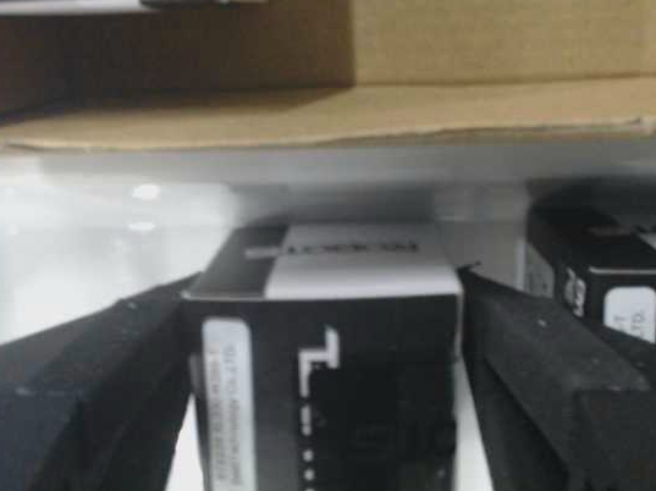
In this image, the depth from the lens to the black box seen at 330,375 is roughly 5.3 in.
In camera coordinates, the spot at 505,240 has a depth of 7.2 in.
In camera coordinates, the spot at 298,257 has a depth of 6.0 in.
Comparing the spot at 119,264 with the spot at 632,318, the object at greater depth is the spot at 119,264.
